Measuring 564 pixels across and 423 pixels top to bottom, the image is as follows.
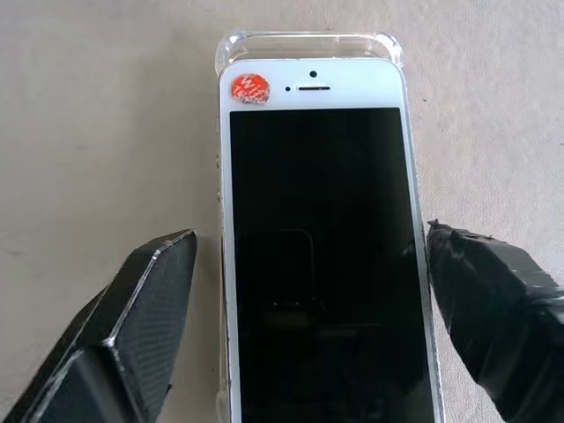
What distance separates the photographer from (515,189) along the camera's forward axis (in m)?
0.12

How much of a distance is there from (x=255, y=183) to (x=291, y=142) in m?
0.02

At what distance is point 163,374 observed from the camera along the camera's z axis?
0.240ft

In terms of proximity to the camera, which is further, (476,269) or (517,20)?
(517,20)

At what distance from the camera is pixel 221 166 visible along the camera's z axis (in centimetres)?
9.8

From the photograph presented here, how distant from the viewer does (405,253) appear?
9.6 centimetres

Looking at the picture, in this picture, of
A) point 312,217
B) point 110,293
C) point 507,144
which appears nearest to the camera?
point 110,293

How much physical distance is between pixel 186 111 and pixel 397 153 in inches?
2.69

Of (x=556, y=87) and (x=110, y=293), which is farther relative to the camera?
(x=556, y=87)

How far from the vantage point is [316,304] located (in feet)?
0.31

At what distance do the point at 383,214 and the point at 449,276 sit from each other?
24mm

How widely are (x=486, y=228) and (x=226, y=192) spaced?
85mm

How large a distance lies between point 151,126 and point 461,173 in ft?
0.34

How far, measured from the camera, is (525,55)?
0.13 m

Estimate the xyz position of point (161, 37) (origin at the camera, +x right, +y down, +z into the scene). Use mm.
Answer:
(-40, -60, 118)

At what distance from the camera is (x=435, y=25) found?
0.411ft

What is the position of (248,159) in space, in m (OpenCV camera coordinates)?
(-0.008, -0.015, 0.099)

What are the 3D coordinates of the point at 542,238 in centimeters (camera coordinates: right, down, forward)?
(8.7, 0.9, 11.3)

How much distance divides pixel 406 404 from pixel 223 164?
8.0cm

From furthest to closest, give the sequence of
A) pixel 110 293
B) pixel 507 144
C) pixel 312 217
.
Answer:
1. pixel 507 144
2. pixel 312 217
3. pixel 110 293

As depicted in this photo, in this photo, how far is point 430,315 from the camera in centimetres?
9.3

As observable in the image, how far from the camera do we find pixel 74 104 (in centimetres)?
11.2
